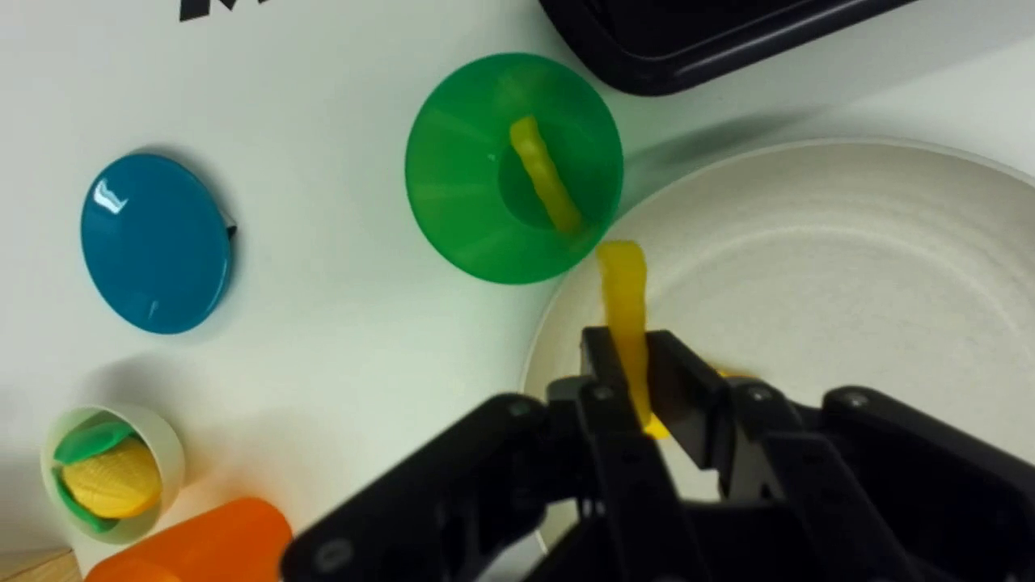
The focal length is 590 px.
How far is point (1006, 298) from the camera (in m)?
0.24
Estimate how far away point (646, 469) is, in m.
0.10
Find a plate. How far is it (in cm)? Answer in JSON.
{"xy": [848, 315], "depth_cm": 25.5}
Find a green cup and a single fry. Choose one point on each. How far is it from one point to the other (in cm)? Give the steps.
Green cup: at (453, 177), depth: about 24.6 cm
Single fry: at (625, 282), depth: about 16.8 cm
Offset in the image plane: about 7.3 cm
Depth offset = 24.6 - 16.8 = 7.8 cm
Distance = sqrt(offset in the image plane^2 + depth offset^2) = sqrt(7.3^2 + 7.8^2) = 10.7 cm
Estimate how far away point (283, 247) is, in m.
0.32
